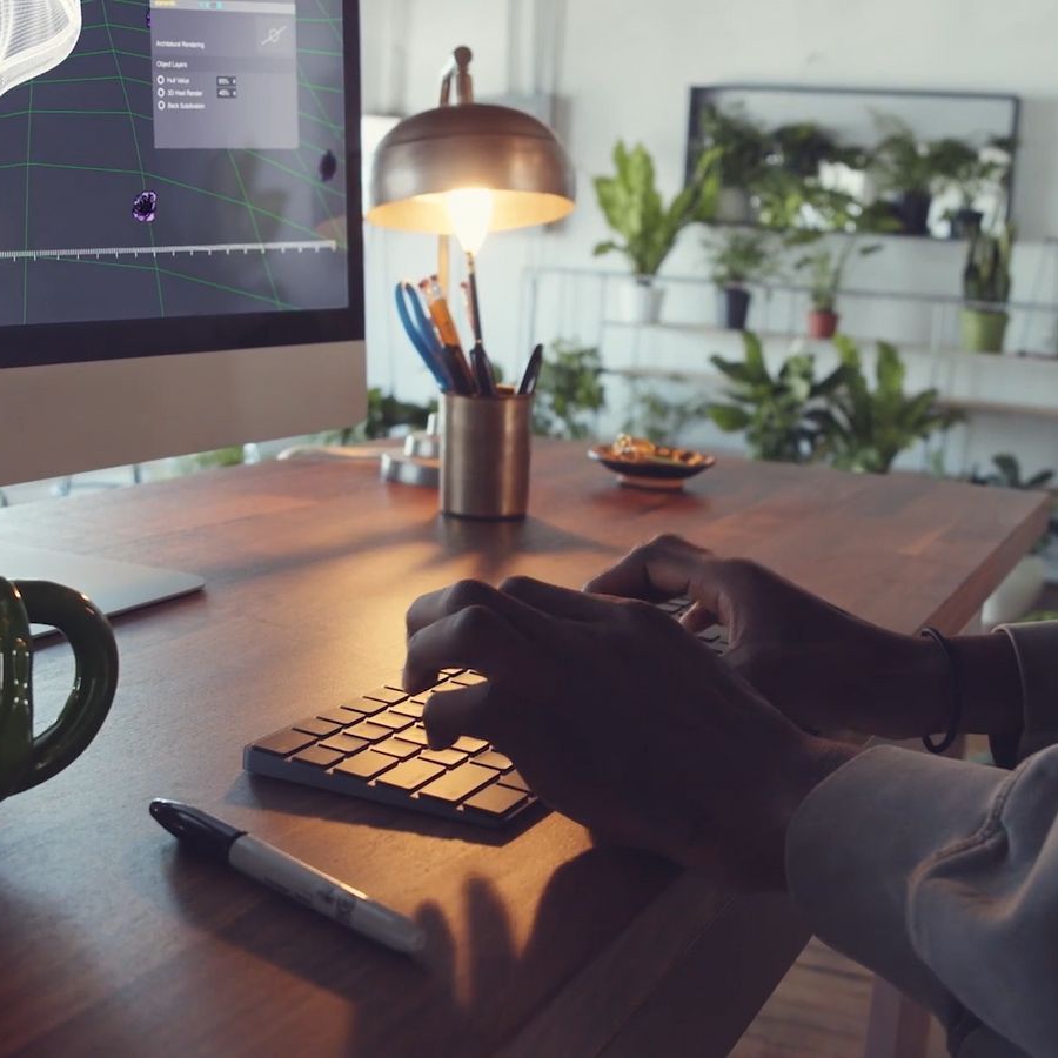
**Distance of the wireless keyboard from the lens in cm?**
81.7 centimetres

